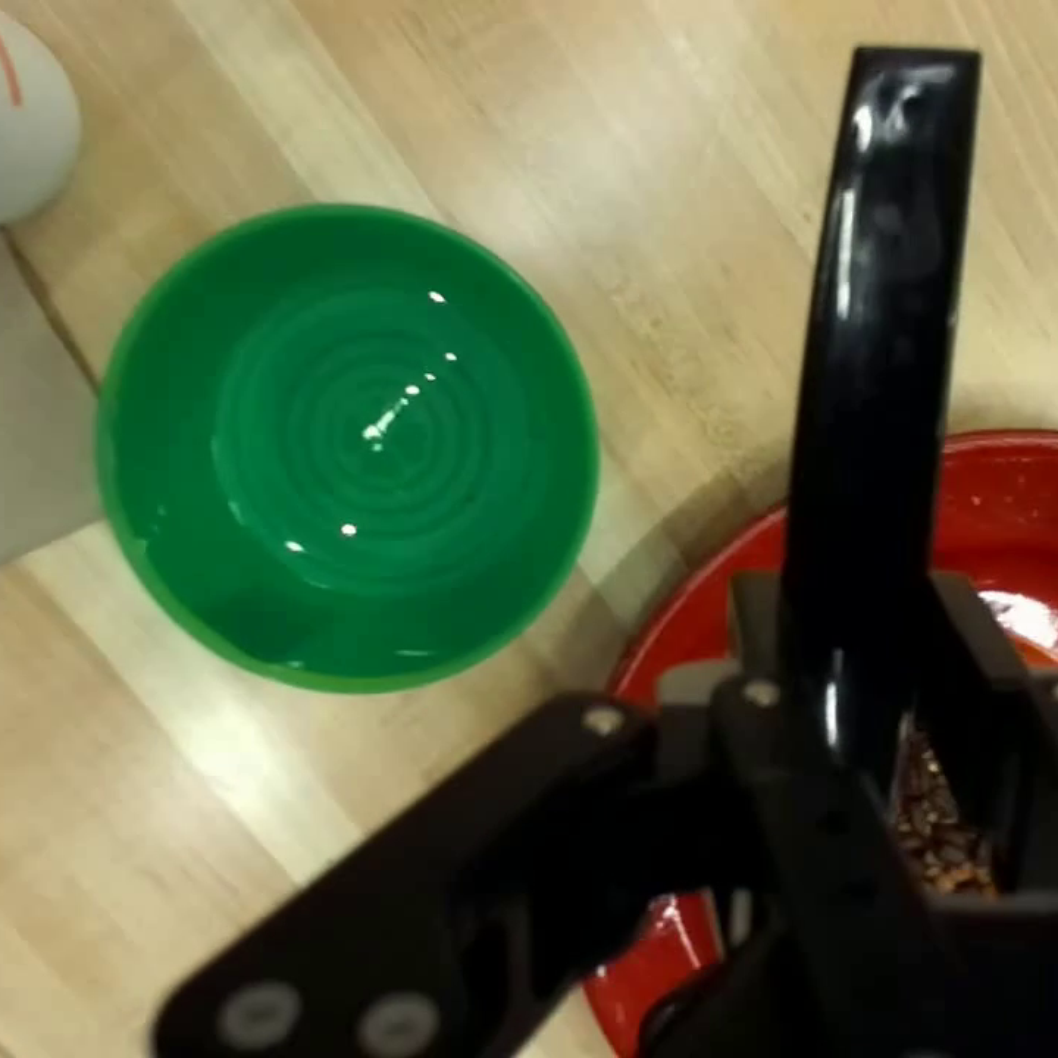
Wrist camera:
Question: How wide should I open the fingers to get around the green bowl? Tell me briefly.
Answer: The real-world width of the green bowl is close to 11.9cm.

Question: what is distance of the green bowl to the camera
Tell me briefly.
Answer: The depth of the green bowl is 27.0cm.

